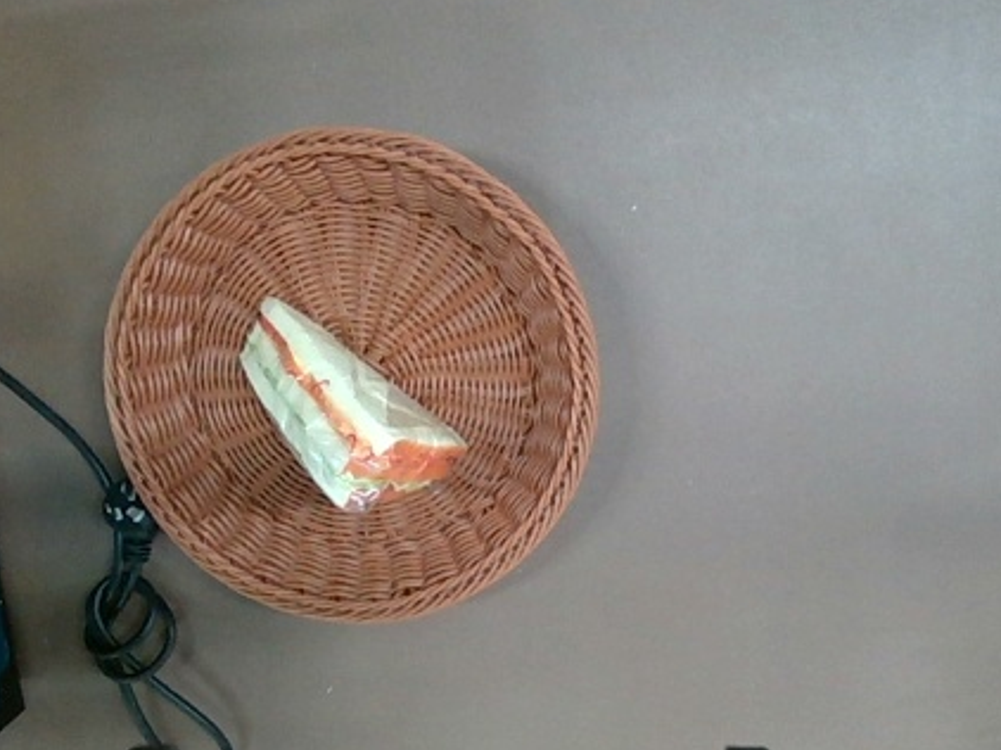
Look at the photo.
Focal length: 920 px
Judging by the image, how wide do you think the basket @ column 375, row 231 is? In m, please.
~0.290 m
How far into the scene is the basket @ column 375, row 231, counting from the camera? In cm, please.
~56.3 cm
